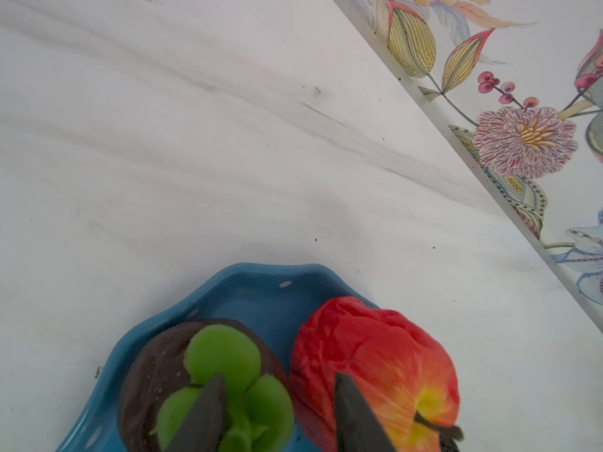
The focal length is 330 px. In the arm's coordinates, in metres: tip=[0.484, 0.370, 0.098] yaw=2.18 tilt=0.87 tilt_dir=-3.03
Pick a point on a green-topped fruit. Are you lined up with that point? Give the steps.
Green-topped fruit: pixel (228, 353)
Going straight down, the gripper lands at: (276, 397)
Offset right in the picture ≈ -0.015 m
Offset up in the picture ≈ 0.012 m
Picture right, in the arm's axes = (cos(yaw), sin(yaw)) = (cos(2.18), sin(2.18)) = (-0.572, 0.820)
Picture up, in the arm's axes = (-sin(yaw), cos(yaw)) = (-0.820, -0.572)
Move = offset right × picture right + offset up × picture up = -0.015 × (-0.572, 0.820) + 0.012 × (-0.820, -0.572) = (-0.001, -0.019) m
Target = tip + move = (0.484, 0.370) + (-0.001, -0.019) = (0.483, 0.351) m
Length of the move = √((-0.001)² + (-0.019)²) = 0.019 m
Lined up (within 0.02 m)? 0.019 < 0.02, so yes
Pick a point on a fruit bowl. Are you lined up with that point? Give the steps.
Fruit bowl: pixel (252, 283)
Going straight down, the gripper lands at: (276, 397)
Offset right in the picture ≈ 0.016 m, after correcting for the viewing angle (in raw pixels, the point is left of the landing spot)
Offset up in the picture ≈ 0.035 m
Picture right, in the arm's axes = (cos(yaw), sin(yaw)) = (cos(2.18), sin(2.18)) = (-0.572, 0.820)
Picture up, in the arm's axes = (-sin(yaw), cos(yaw)) = (-0.820, -0.572)
Move = offset right × picture right + offset up × picture up = 0.016 × (-0.572, 0.820) + 0.035 × (-0.820, -0.572) = (-0.038, -0.007) m
Target = tip + move = (0.484, 0.370) + (-0.038, -0.007) = (0.446, 0.363) m
Length of the move = √((-0.038)² + (-0.007)²) = 0.039 m
Lined up (within 0.02 m)? 0.039 ≥ 0.02, so no
